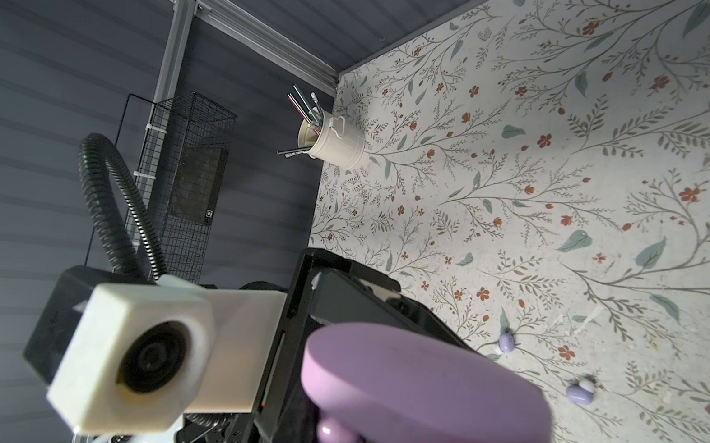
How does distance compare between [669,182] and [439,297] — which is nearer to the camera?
[669,182]

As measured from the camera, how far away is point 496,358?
38.9cm

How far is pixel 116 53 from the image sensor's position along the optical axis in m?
0.541

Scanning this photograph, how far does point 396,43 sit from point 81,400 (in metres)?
0.747

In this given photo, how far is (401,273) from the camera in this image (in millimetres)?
526

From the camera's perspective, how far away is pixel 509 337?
0.374m

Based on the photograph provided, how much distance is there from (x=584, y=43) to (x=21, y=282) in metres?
0.882

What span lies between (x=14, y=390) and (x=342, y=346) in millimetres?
723

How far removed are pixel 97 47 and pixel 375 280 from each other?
675 millimetres

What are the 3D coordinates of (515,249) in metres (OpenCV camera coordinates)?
(0.205, 0.034, 0.398)

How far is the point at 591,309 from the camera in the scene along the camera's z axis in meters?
0.330

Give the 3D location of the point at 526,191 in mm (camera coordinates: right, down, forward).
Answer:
(220, -36, 401)

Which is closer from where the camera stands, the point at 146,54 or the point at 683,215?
the point at 683,215

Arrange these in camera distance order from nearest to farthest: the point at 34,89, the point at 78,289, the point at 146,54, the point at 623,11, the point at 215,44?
the point at 78,289
the point at 623,11
the point at 34,89
the point at 146,54
the point at 215,44

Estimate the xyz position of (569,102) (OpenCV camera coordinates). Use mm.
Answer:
(262, -135, 383)

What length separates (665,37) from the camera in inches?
12.95

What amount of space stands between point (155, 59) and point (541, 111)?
67.5cm

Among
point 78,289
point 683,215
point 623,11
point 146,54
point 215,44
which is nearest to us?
point 78,289

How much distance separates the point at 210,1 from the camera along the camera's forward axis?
624 millimetres

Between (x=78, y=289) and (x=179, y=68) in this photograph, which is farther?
(x=179, y=68)

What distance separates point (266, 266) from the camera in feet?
2.484

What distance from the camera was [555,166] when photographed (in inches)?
15.01

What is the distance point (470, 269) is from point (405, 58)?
16.53 inches
